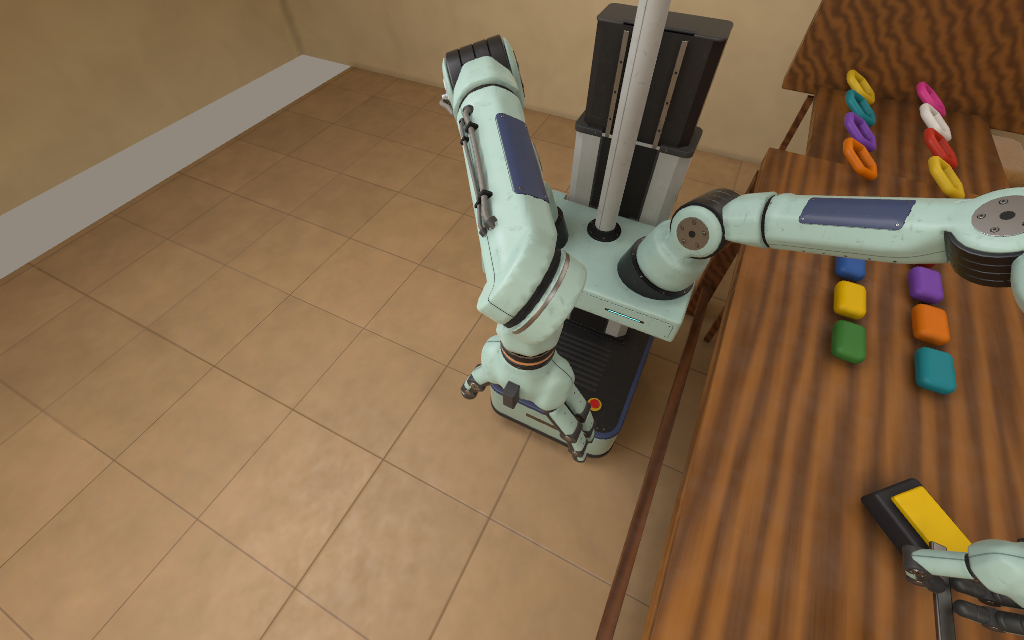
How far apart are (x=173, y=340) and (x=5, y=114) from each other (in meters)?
1.802

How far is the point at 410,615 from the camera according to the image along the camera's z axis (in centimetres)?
126.9

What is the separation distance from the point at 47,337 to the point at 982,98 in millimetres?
3892

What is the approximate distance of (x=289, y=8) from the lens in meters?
3.414

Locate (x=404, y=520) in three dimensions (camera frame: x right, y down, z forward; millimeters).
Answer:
(-369, 688, 1428)

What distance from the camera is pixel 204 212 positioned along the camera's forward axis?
2.413 meters

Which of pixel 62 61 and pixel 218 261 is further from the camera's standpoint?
pixel 62 61

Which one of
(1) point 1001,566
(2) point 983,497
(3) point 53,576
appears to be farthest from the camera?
(3) point 53,576

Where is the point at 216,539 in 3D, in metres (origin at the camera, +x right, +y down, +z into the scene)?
(-0.992, 0.737, 1.397)

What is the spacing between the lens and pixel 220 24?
3.055 metres

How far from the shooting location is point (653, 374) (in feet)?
5.773

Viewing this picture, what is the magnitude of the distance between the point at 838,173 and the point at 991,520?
3.312 feet

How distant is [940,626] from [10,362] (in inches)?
119.54

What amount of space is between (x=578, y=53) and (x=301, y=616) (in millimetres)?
3147

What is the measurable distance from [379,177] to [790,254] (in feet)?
7.514

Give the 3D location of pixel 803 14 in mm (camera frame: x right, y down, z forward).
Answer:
(1445, -1515, 2063)

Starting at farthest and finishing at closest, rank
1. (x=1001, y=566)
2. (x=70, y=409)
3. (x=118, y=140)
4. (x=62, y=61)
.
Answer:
(x=118, y=140), (x=62, y=61), (x=70, y=409), (x=1001, y=566)

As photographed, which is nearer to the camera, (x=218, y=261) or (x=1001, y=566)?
(x=1001, y=566)

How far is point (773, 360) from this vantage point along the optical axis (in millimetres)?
895

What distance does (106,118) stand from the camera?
8.771ft

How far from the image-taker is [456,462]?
1545mm

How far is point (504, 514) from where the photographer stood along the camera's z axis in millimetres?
1437

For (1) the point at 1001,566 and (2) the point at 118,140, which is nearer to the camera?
(1) the point at 1001,566
